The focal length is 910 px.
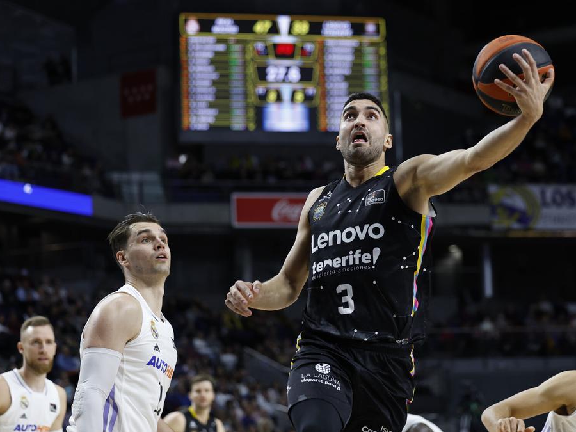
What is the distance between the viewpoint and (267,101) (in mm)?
23011

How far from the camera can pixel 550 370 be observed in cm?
2106

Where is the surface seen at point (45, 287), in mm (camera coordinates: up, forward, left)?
(-1515, 19484, 5127)

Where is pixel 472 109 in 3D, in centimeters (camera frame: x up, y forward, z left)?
(363, 3073, -627)

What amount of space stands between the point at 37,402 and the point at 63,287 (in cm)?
1498

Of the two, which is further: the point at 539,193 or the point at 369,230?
the point at 539,193

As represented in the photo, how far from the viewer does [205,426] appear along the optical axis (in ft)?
29.2

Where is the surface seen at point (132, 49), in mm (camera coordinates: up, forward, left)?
(5141, 28368, 4789)

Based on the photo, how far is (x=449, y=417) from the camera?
17059 mm

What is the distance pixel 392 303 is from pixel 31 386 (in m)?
3.91

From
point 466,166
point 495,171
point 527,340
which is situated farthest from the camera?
point 495,171

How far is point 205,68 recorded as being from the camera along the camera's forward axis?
22.9m

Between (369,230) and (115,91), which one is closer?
(369,230)

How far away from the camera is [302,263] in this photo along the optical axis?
4.95m

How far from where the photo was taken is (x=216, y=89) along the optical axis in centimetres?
2294

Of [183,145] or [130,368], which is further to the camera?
[183,145]

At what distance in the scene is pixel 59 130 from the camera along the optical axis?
88.1 ft

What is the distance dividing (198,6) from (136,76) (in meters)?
2.92

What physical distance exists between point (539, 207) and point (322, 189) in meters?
20.7

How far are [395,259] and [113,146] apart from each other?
78.8 ft

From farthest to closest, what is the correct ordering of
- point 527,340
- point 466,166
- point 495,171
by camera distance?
point 495,171 > point 527,340 > point 466,166

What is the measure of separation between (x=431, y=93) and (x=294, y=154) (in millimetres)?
5460

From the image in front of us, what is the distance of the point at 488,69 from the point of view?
13.1 feet
